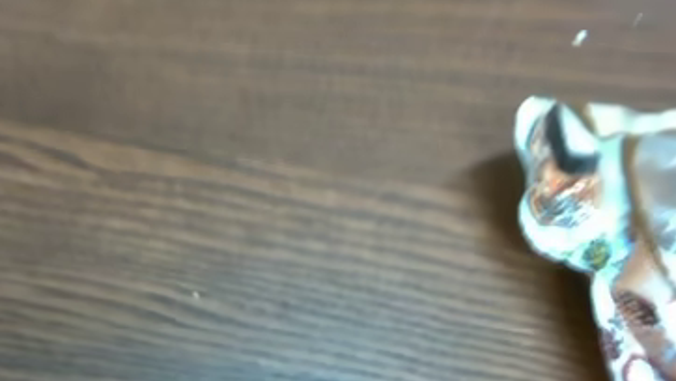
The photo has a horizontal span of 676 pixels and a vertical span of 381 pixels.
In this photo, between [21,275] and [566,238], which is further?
[566,238]

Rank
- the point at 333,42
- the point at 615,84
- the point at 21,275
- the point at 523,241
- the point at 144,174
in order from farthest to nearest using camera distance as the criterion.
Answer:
the point at 615,84
the point at 333,42
the point at 523,241
the point at 144,174
the point at 21,275

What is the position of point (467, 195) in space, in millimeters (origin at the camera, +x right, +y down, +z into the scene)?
(46, 2, 222)

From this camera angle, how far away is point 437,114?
24.0 centimetres

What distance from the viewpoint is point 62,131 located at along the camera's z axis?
194 mm

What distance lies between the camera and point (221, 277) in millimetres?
180

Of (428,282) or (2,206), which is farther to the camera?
(428,282)

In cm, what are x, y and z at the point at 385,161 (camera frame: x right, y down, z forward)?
(1.7, -1.0, 22.1)

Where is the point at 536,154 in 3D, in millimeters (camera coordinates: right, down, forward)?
(64, -11, 204)

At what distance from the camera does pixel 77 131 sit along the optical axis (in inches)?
7.69

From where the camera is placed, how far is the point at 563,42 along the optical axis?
0.283 metres

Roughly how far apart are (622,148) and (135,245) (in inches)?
6.55

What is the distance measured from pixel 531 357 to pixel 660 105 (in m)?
0.144

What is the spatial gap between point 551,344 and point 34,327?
6.21 inches

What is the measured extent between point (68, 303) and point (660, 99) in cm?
25.4

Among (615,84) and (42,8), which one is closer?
(42,8)

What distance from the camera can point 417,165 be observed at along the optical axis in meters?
0.224

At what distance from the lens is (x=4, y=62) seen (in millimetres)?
203

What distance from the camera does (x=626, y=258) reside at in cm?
19.6

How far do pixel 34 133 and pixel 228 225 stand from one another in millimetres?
69

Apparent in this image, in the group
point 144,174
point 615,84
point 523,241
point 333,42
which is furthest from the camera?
point 615,84

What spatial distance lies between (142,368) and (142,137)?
79 millimetres

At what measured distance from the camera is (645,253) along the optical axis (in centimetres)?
19.5
